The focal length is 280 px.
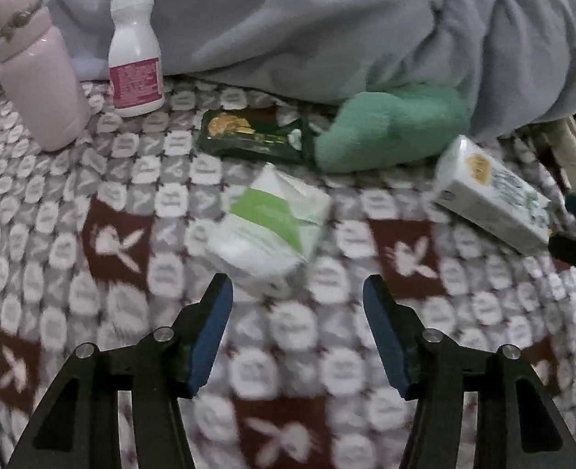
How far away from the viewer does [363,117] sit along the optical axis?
171 millimetres

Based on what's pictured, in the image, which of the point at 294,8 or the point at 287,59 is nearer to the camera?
the point at 294,8

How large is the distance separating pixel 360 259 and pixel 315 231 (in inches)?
1.37

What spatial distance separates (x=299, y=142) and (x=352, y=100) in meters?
0.050

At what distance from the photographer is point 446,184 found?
0.566 ft

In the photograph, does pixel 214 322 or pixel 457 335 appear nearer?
pixel 214 322

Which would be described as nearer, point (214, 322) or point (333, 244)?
point (214, 322)

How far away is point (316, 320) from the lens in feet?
0.515

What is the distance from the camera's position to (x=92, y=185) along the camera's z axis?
16.6 cm

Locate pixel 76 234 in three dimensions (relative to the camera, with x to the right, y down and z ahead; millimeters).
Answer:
(-151, 3, 161)

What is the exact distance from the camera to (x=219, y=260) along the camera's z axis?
170mm

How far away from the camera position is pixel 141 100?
19.6 cm

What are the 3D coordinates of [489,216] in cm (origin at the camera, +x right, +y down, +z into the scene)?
(14.9, -1.0, 17.1)

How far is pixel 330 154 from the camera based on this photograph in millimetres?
187

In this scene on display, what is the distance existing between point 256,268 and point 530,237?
0.683 feet

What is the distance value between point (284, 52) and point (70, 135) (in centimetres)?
20.4

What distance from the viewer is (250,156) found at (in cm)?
19.9

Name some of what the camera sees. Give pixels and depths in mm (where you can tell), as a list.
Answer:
- pink flask (40, 69)
- dark green wrapper (255, 136): 197 mm
- pink label (137, 82): 185 mm
- patterned bedspread (118, 235): 162 mm
- small green-and-white packet (269, 230): 159 mm
- green cloth (388, 131): 172 mm
